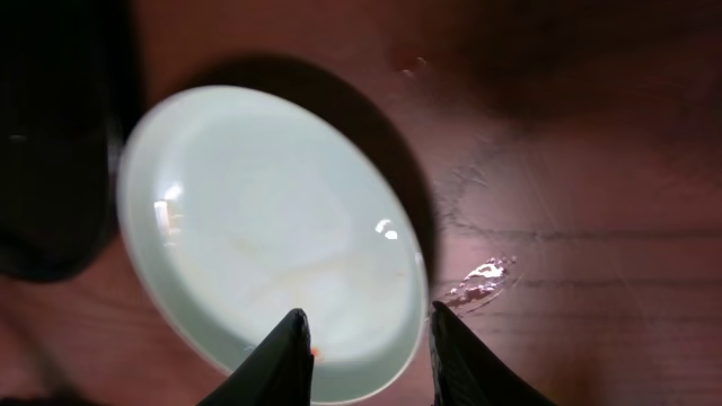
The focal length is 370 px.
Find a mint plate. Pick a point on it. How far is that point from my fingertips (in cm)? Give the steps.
Where the fingertips would meet: pixel (356, 335), depth ≈ 9.5 cm
Mint plate: pixel (265, 230), depth ≈ 19.8 cm
Forward = object depth - fingertip depth = 19.8 - 9.5 = 10.3 cm
Right of the fingertips ≈ -4.9 cm
Down from the fingertips ≈ -1.9 cm
Distance = sqrt(forward^2 + right^2 + down^2) = sqrt(10.3^2 + (-4.9)^2 + (-1.9)^2) = 11.6 cm
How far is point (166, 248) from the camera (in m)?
0.229
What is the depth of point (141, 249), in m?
0.225
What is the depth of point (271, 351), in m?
0.070
